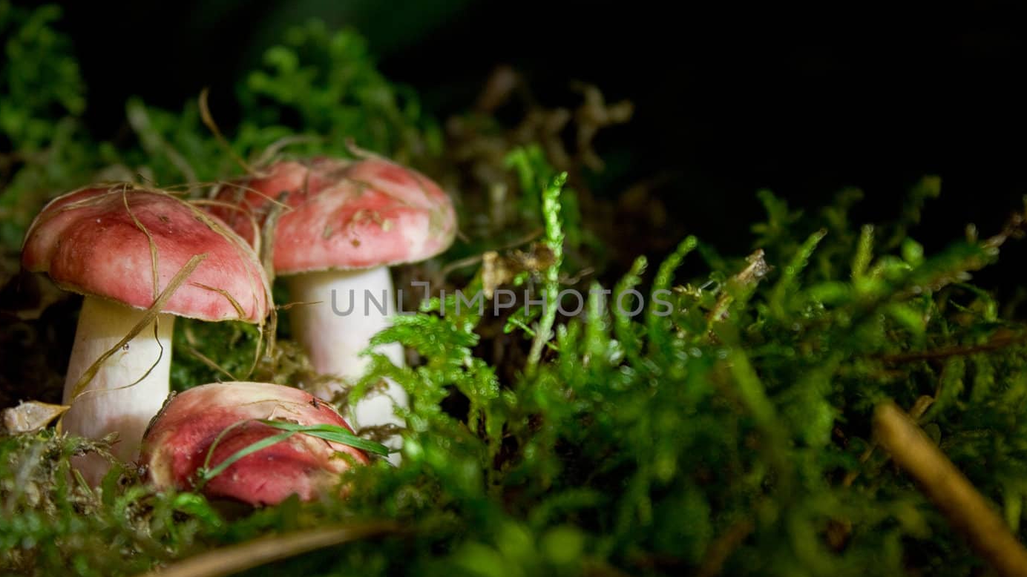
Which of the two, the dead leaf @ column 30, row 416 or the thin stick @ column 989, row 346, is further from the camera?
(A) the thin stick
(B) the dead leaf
B
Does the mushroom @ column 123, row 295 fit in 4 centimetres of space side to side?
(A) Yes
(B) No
B
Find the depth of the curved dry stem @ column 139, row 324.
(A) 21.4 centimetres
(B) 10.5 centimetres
A
